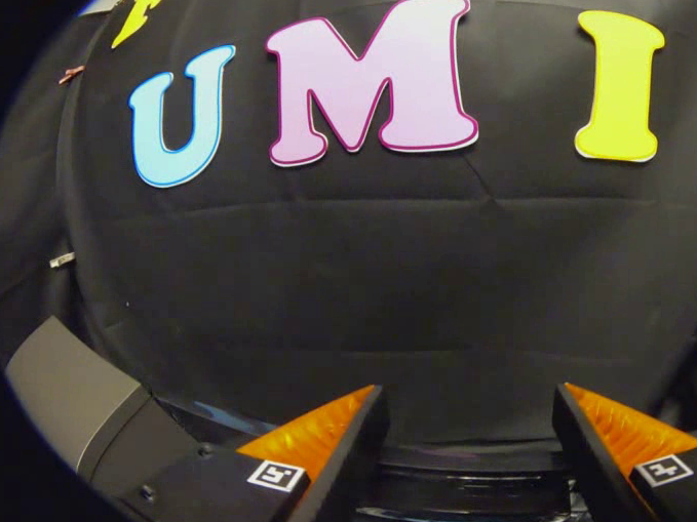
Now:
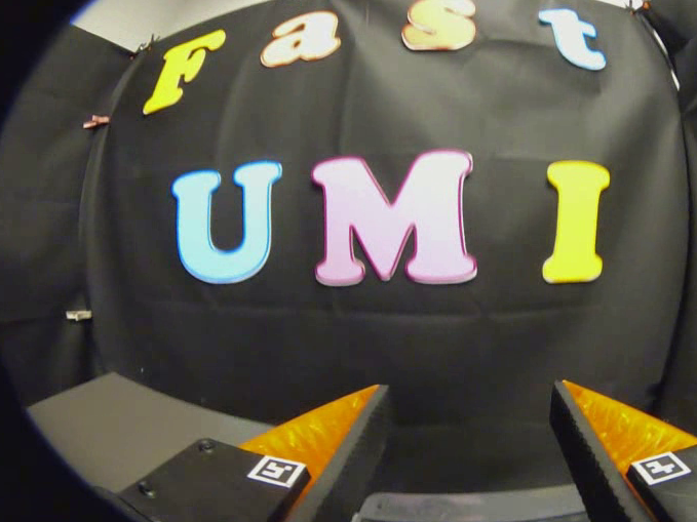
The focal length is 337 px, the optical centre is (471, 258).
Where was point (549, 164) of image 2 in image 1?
[580, 11]
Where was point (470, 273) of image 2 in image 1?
[469, 138]
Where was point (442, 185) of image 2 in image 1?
[429, 30]
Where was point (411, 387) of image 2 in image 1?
[396, 296]
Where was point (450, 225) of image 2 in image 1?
[440, 77]
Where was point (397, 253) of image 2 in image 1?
[368, 116]
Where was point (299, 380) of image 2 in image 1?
[263, 296]
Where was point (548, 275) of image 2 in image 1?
[582, 148]
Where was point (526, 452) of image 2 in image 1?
[537, 391]
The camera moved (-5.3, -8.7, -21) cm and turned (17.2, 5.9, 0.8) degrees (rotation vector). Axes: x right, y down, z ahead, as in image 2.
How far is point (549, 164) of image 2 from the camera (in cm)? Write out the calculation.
Same point in image 1: (580, 11)
Lens distortion: too large to triangulate
Depth ≈ 72.5 cm
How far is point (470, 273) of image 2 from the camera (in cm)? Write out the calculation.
Same point in image 1: (469, 138)
Lens distortion: too large to triangulate
Depth ≈ 72.9 cm
